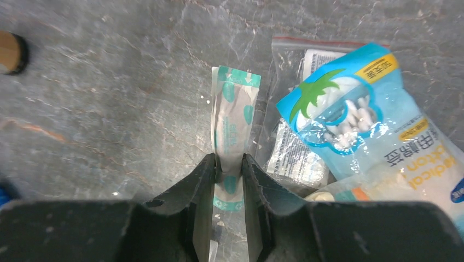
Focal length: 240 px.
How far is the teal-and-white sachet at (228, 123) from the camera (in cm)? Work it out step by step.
Actual size ≈ 8.8 cm
Edges: (217, 207), (236, 69)
Size in the image = √((236 − 217)² + (207 − 69)²) = 139 px
Distance = focal length × actual size ÷ size in the image = 240 × 8.8 ÷ 139 = 15.2 cm
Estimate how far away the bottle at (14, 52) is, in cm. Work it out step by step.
Actual size ≈ 4.1 cm
Edges: (14, 34), (14, 74)
Size in the image = 74 − 34 = 40 px
Distance = focal length × actual size ÷ size in the image = 240 × 4.1 ÷ 40 = 24.6 cm
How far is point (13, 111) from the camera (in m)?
0.259
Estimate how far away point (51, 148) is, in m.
0.250
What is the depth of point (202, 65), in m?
0.213
